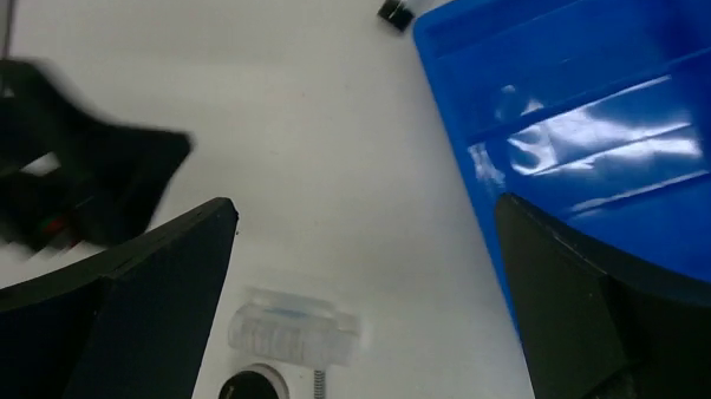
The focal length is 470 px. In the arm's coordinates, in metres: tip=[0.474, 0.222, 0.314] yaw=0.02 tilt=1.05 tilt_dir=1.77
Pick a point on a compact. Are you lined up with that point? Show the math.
Compact: at (254, 397)
Going straight down, the gripper lands at: (469, 210)
Offset right in the picture ≈ -0.199 m
Offset up in the picture ≈ -0.168 m
Picture right, in the arm's axes = (cos(yaw), sin(yaw)) = (cos(0.02), sin(0.02)) = (1.000, 0.020)
Picture up, in the arm's axes = (-sin(yaw), cos(yaw)) = (-0.020, 1.000)
Move = offset right × picture right + offset up × picture up = -0.199 × (1.000, 0.020) + (-0.168) × (-0.020, 1.000) = (-0.196, -0.172) m
New position = tip + move = (0.474, 0.222) + (-0.196, -0.172) = (0.278, 0.050) m
Distance to move = √((-0.196)² + (-0.172)²) = 0.261 m
Lined up (within 0.02 m)? 0.261 ≥ 0.02, so no
